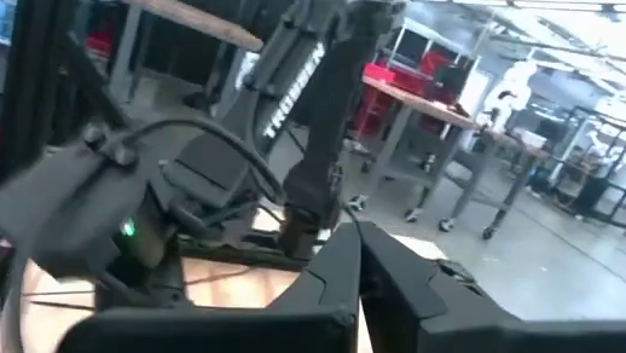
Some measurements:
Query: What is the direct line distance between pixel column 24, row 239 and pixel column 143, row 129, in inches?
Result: About 3.0 inches
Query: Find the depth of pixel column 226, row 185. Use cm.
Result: About 27.0 centimeters
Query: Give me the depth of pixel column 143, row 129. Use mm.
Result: About 216 millimeters
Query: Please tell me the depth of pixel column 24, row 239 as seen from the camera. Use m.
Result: About 0.177 meters
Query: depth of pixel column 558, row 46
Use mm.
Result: About 4192 millimeters
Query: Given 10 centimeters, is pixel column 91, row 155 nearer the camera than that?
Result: No
